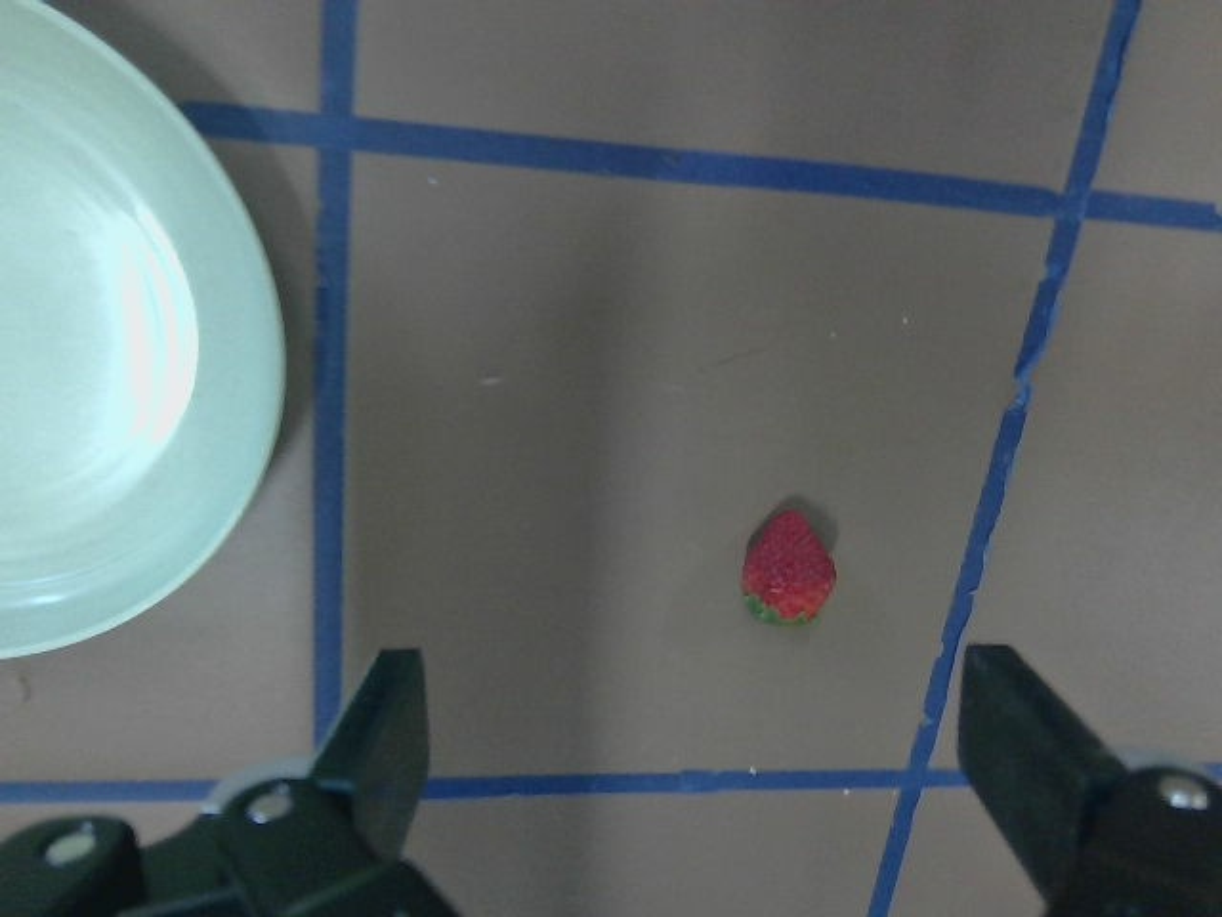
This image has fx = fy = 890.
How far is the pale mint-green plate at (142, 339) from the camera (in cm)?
25.5
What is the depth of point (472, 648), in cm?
32.6
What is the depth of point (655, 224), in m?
0.282
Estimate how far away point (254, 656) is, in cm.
31.4
